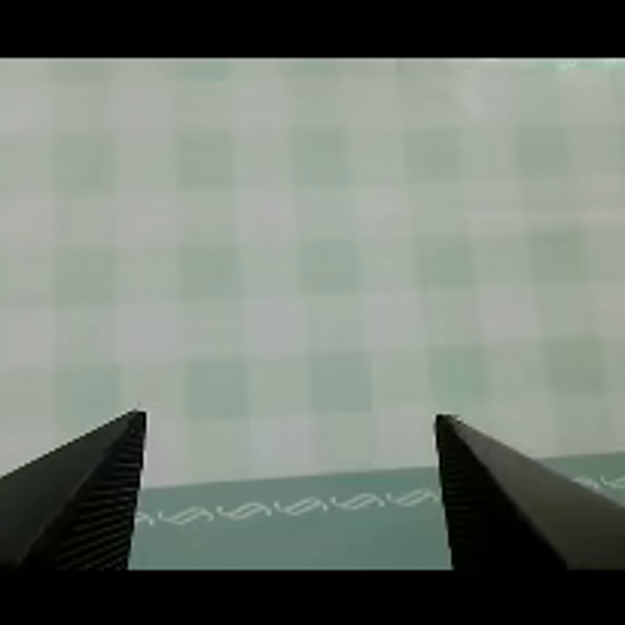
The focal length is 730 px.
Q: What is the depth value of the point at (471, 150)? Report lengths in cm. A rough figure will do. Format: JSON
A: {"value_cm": 50}
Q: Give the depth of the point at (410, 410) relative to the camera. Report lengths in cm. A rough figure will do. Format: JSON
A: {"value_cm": 46}
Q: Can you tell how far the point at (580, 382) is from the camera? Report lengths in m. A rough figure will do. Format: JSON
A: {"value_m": 0.48}
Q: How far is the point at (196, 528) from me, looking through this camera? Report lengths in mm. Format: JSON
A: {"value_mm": 431}
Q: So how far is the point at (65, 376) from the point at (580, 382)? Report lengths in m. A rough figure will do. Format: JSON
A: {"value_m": 0.33}
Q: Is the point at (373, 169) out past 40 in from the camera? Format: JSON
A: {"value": false}
